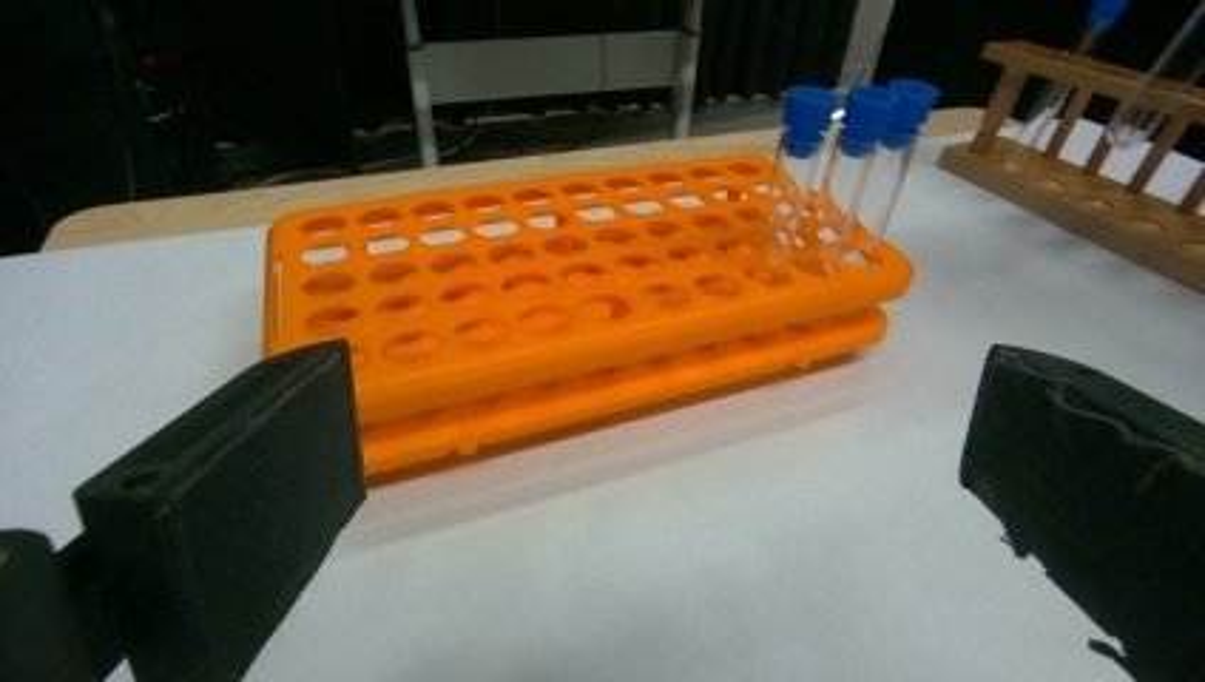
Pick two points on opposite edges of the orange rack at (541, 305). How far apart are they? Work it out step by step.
True size ≈ 24.1 cm
Opposite edges: (265, 353), (903, 259)
Size in the image = √((903 − 265)² + (353 − 259)²) = 645 px
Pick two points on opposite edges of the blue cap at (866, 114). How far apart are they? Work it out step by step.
True size ≈ 2.3 cm
Opposite edges: (853, 153), (876, 86)
Size in the image = √((876 − 853)² + (153 − 86)²) = 71 px
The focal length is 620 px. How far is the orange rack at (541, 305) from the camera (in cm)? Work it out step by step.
Distance = focal length × true size ÷ size in the image = 620 × 24.1 ÷ 645 = 23.2 cm
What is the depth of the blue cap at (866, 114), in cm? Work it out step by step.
Distance = focal length × true size ÷ size in the image = 620 × 2.3 ÷ 71 = 20.1 cm
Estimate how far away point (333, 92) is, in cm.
144.5
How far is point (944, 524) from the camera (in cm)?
21.1
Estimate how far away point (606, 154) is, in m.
0.50
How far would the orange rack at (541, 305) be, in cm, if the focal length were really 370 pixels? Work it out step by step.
Distance = focal length × true size ÷ size in the image = 370 × 24.1 ÷ 645 = 13.8 cm
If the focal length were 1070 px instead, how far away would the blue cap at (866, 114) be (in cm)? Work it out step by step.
Distance = focal length × true size ÷ size in the image = 1070 × 2.3 ÷ 71 = 34.7 cm
